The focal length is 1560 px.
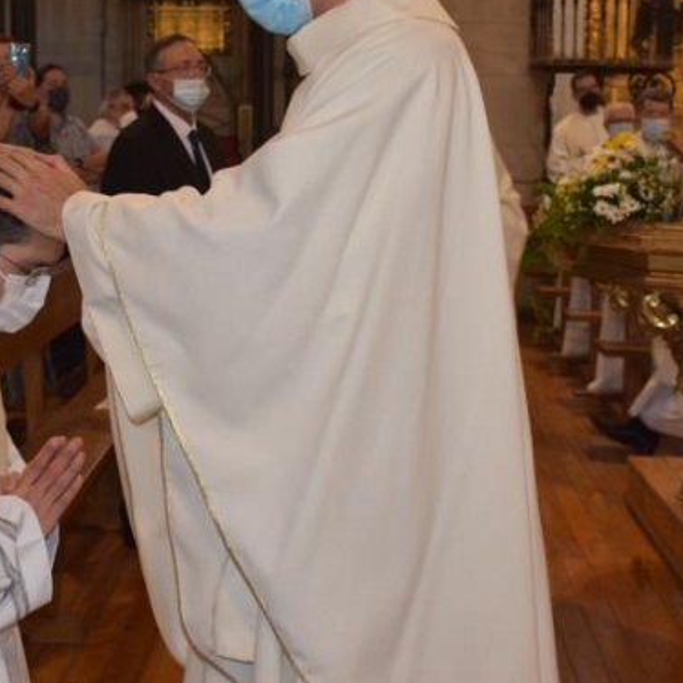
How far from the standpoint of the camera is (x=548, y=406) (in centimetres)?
906

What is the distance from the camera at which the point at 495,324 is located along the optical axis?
2669 millimetres

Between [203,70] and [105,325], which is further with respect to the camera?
[203,70]

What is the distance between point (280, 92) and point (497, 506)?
1159 centimetres

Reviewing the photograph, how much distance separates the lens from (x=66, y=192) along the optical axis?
2.65 meters

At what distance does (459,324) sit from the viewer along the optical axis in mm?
2660

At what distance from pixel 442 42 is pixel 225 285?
0.57m

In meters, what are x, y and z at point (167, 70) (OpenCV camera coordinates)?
(-0.66, -1.03, 5.89)

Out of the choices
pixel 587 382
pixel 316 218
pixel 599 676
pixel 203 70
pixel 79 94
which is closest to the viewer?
pixel 316 218

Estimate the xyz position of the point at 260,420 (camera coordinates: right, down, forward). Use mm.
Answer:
(-136, 132, 2606)

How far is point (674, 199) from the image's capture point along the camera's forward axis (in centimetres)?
591

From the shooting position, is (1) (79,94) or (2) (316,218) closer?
(2) (316,218)

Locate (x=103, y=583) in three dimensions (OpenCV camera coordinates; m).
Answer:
(-0.84, 0.85, 5.51)

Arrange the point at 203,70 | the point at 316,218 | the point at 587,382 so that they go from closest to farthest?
1. the point at 316,218
2. the point at 203,70
3. the point at 587,382

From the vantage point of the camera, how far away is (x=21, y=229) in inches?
101

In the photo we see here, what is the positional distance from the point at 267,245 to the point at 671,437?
20.6ft

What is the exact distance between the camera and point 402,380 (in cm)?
261

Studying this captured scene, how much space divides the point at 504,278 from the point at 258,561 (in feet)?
2.11

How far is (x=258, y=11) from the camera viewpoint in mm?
2889

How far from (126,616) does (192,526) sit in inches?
98.4

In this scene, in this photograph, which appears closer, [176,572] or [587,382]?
[176,572]

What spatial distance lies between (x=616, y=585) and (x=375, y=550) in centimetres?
313

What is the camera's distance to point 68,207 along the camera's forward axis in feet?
8.60
